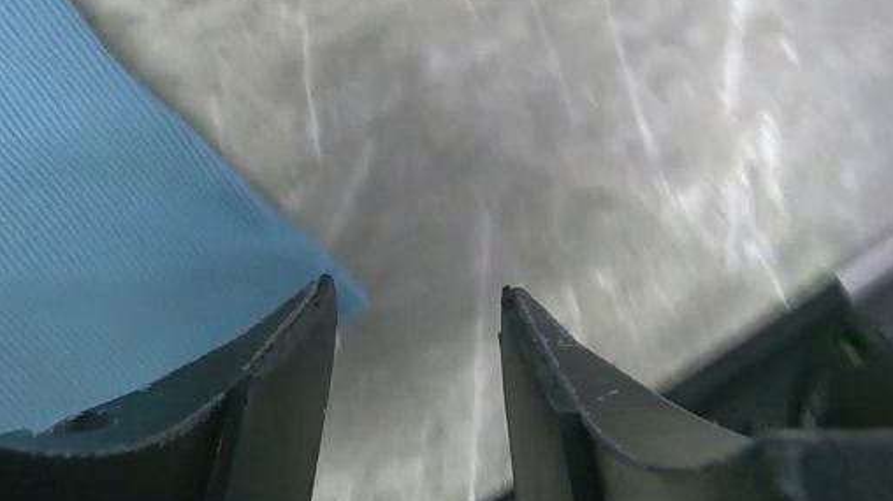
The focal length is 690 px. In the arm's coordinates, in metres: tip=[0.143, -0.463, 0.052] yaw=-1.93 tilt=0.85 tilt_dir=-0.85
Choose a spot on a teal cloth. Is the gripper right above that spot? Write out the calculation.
Teal cloth: pixel (78, 248)
Going straight down, the gripper lands at: (357, 264)
Offset right in the image ≈ -0.066 m
Offset up in the image ≈ 0.010 m
Image right, in the arm's axes = (cos(yaw), sin(yaw)) = (cos(-1.93), sin(-1.93)) = (-0.352, -0.936)
Image up, in the arm's axes = (-sin(yaw), cos(yaw)) = (0.936, -0.352)
Move = offset right · image right + offset up · image up = -0.066 · (-0.352, -0.936) + 0.010 · (0.936, -0.352) = (0.033, 0.058) m
Target = tip + move = (0.143, -0.463) + (0.033, 0.058) = (0.176, -0.405) m
Length of the move = √(0.033² + 0.058²) = 0.067 m
Lined up (within 0.02 m)? 0.067 ≥ 0.02, so no
